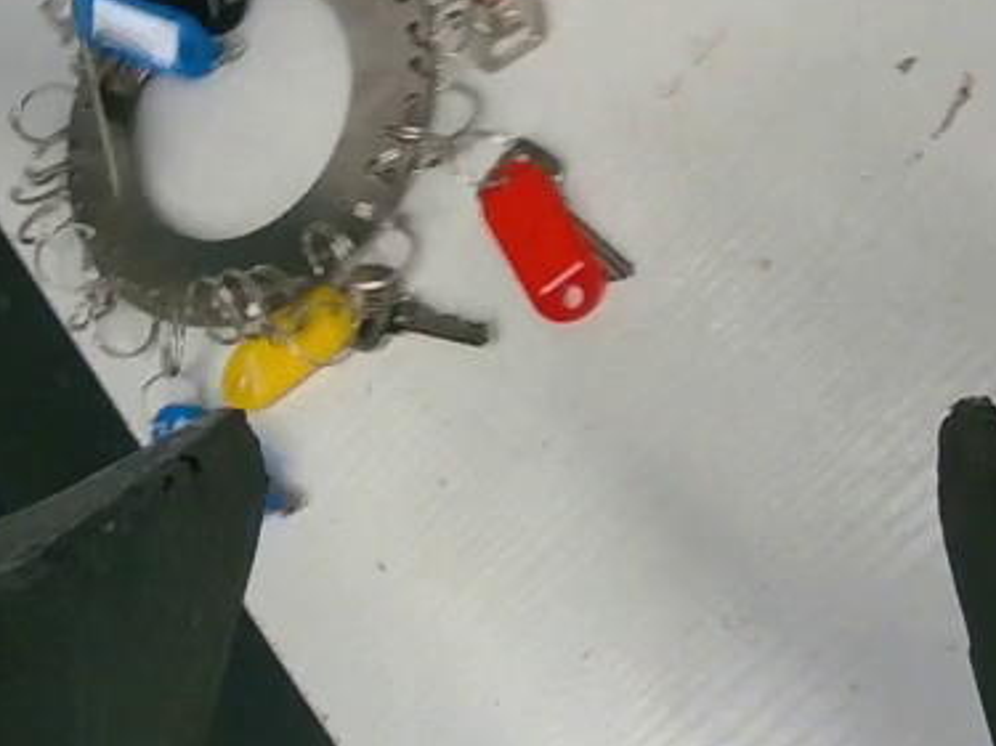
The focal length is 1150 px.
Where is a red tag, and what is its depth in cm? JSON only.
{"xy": [524, 208], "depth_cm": 31.1}
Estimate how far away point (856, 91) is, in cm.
28.8
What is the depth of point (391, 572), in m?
0.312
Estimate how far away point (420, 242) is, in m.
0.326
